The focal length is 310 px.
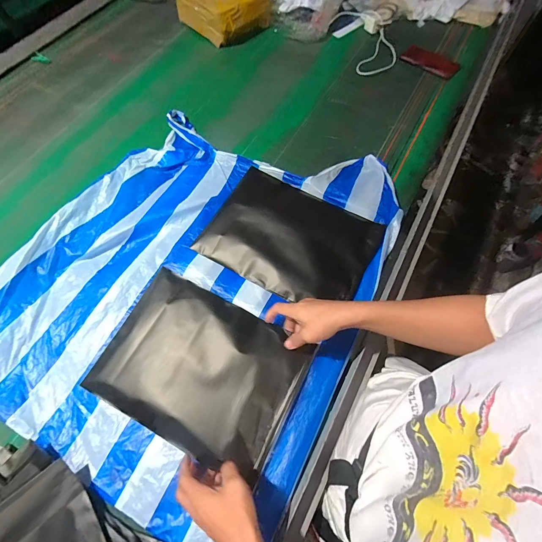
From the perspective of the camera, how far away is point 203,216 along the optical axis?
68.9 centimetres

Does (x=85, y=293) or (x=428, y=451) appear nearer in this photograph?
(x=428, y=451)

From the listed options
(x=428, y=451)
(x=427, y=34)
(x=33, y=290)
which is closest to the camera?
(x=428, y=451)

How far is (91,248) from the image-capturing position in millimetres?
635

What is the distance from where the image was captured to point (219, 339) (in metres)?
0.557

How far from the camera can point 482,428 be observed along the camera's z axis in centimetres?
25.4

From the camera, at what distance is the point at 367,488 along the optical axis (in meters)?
0.375

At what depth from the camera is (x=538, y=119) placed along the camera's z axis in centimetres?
201.3

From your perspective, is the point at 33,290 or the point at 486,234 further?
the point at 486,234

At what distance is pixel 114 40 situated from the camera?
0.960m

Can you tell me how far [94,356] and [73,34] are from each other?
1023 millimetres

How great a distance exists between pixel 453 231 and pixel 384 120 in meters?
1.113

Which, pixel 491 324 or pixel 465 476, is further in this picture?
pixel 491 324

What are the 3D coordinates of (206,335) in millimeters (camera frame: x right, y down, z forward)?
(-118, 116, 561)

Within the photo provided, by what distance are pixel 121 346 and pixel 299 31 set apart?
3.284 ft

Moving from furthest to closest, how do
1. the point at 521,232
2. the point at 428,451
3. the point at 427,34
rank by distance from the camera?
the point at 521,232 → the point at 427,34 → the point at 428,451

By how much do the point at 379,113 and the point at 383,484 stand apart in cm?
83.6

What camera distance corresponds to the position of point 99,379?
54.4cm

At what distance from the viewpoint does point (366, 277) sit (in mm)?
626

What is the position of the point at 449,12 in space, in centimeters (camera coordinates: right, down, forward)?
(56.1, -81.4, 97.1)

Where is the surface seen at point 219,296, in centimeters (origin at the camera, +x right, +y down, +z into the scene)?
(-10.2, 5.0, 60.9)

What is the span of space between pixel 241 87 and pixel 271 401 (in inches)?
34.35

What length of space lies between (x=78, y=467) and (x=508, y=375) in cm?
60.1
